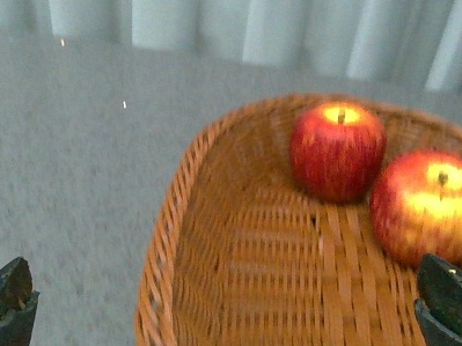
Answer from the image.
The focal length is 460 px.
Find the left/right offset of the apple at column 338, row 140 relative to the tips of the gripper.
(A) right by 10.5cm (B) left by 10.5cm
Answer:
A
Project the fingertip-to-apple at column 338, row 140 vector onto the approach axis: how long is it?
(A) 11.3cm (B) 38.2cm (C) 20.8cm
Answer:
C
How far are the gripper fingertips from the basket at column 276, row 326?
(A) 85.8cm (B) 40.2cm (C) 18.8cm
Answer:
C
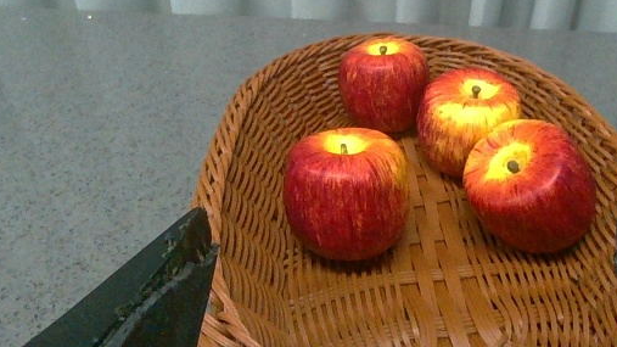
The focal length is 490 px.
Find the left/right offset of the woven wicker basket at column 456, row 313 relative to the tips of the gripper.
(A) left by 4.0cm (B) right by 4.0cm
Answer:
B
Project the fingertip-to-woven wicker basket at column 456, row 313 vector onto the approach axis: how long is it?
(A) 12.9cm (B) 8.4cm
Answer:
B
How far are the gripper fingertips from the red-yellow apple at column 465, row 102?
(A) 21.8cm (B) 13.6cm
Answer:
A
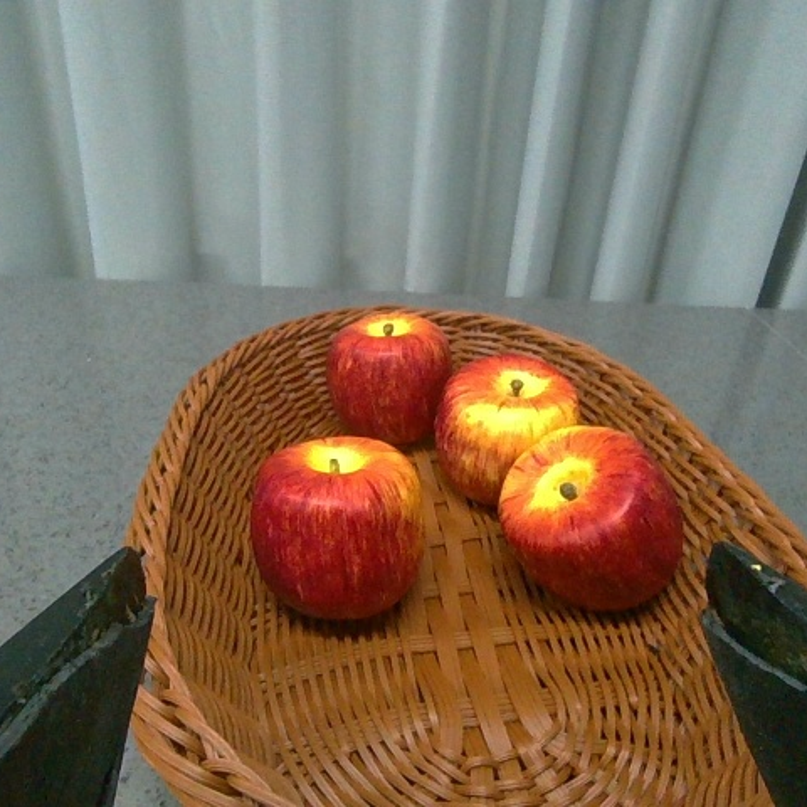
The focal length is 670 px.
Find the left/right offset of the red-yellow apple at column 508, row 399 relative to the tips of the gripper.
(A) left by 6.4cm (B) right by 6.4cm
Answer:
B
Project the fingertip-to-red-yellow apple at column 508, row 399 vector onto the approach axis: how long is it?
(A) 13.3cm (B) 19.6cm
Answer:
B
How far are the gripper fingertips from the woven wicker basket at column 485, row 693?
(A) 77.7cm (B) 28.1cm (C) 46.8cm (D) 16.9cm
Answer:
D
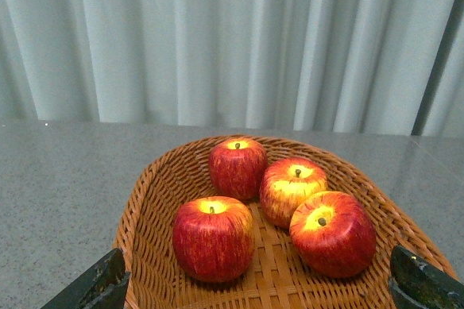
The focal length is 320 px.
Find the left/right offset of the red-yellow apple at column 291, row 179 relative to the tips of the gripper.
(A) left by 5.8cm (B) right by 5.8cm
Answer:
B
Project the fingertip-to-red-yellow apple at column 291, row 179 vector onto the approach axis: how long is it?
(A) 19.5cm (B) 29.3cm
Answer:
A
